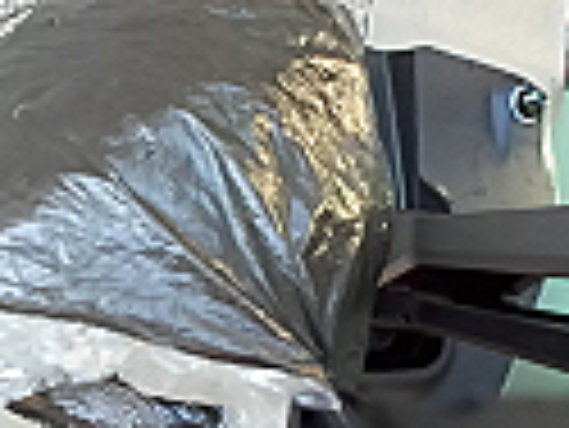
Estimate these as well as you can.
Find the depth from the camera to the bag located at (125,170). Roughly 14.7 cm from the viewpoint.
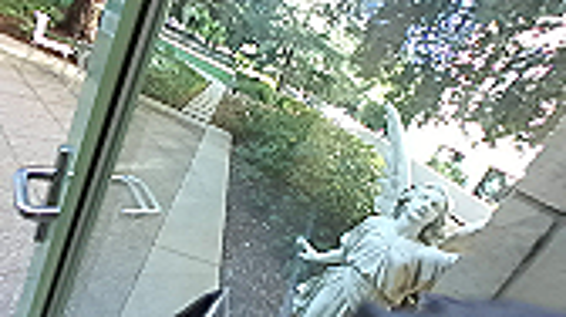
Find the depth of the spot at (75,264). Roughly 78.7 cm from the viewpoint.
